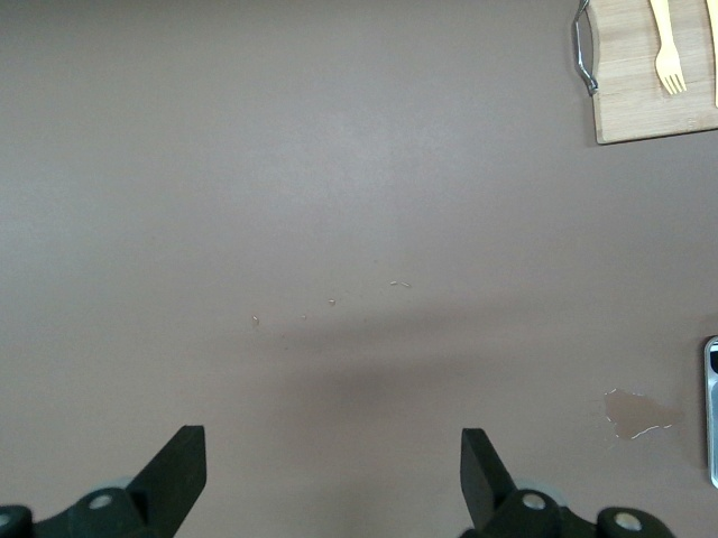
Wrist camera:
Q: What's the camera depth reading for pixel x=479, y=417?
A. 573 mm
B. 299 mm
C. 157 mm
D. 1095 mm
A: A.
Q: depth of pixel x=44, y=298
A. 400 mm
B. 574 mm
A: B.
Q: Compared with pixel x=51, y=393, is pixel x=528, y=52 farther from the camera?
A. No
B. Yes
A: A.
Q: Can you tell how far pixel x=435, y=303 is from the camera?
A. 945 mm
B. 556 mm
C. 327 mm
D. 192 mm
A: B.
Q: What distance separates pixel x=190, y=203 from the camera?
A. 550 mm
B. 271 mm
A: A.
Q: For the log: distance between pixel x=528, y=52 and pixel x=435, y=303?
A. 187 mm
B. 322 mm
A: B.
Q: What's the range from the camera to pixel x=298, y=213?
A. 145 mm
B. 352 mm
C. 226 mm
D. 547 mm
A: D.
